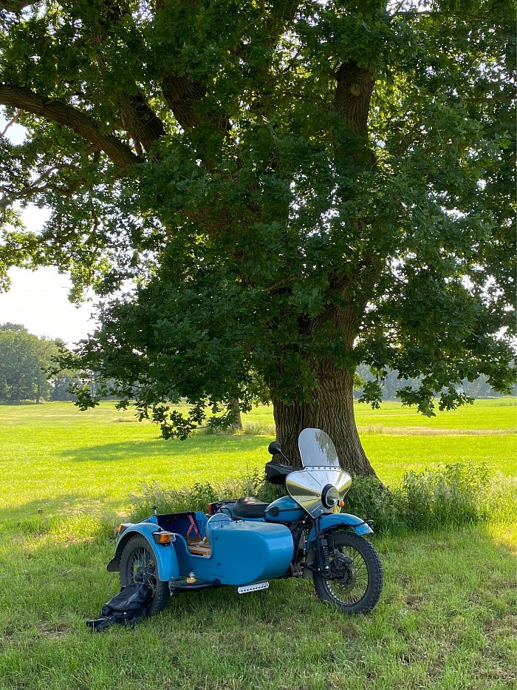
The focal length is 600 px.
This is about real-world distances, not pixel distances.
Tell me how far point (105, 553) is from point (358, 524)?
14.2 feet

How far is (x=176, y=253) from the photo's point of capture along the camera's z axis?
7781 millimetres

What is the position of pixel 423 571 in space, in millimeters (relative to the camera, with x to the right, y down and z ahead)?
(1871, 2562, 6828)

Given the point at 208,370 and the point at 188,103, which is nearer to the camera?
the point at 208,370

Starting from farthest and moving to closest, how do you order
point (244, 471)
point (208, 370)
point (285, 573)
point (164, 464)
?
1. point (164, 464)
2. point (244, 471)
3. point (208, 370)
4. point (285, 573)

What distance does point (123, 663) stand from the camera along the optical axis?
4.60 metres

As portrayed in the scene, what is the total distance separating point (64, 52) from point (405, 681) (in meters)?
9.64

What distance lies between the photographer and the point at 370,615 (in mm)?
5414

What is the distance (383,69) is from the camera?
7.69 m

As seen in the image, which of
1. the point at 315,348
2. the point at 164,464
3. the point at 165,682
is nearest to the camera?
the point at 165,682

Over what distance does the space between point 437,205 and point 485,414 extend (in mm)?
60565

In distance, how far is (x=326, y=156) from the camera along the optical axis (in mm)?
7730

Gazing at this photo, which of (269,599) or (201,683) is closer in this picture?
(201,683)

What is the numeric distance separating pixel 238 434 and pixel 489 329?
87.3ft

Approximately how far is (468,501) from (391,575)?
11.5 ft

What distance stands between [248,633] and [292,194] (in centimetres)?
493

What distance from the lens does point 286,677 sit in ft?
14.2

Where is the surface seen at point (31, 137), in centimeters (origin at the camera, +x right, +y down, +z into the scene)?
(-506, -461, 1343)

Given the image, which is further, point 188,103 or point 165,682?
point 188,103

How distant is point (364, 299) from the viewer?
28.8 ft

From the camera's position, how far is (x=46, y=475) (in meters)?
20.3

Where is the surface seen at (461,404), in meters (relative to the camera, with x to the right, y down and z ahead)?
(2.85, 0.84, 8.46)

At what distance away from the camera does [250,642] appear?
4.99 metres
